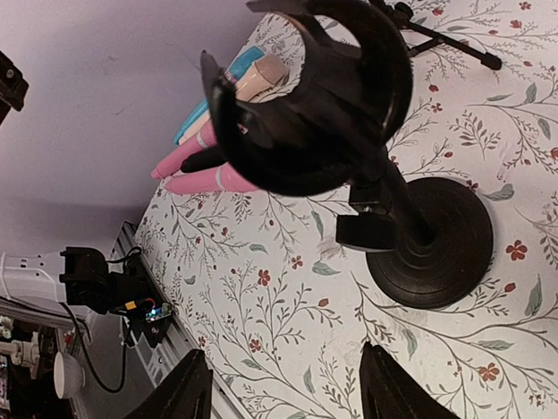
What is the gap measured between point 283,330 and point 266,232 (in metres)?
0.12

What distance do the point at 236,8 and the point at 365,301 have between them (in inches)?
25.70

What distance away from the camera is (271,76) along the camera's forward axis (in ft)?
1.37

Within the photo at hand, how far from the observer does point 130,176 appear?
604 mm

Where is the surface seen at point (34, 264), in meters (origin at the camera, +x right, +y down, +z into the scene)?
(-0.346, 0.079, 0.330)

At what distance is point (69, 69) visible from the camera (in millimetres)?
434

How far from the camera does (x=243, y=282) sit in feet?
1.16

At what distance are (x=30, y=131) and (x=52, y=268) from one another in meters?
0.29

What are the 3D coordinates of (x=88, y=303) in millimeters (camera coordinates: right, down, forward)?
(-279, 138, 374)

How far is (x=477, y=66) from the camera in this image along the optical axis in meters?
0.25

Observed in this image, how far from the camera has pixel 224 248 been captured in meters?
0.39

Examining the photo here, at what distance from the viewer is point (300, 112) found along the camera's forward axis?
3.22 inches

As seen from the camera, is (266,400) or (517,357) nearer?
(517,357)

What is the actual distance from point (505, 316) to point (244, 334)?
0.27 m

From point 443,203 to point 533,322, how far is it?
0.403 feet

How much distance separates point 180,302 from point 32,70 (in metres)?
0.49

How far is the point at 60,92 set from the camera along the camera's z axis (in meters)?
0.44

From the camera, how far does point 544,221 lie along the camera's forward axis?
0.580 feet

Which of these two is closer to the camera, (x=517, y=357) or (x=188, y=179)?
(x=517, y=357)

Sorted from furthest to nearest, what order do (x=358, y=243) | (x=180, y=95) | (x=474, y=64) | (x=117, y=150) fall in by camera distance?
(x=180, y=95)
(x=117, y=150)
(x=474, y=64)
(x=358, y=243)

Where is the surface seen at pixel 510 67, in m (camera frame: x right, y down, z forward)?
(0.235, -0.143, 0.224)

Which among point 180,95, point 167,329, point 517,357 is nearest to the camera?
point 517,357

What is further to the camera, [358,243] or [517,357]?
[517,357]
